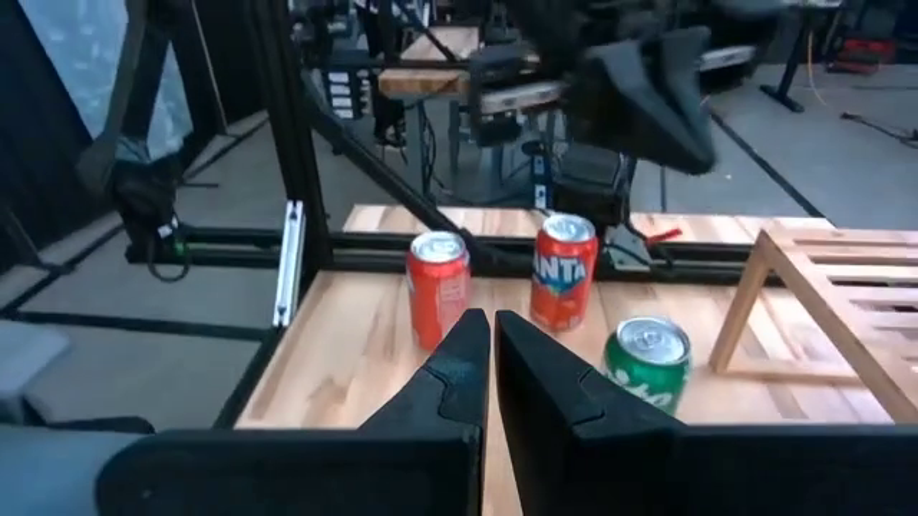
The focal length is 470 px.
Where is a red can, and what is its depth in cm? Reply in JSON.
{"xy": [438, 257], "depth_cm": 45.3}
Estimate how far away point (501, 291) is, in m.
0.600
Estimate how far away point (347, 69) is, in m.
1.653
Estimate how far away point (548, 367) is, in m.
0.075
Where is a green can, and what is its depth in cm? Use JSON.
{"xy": [649, 346], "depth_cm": 34.6}
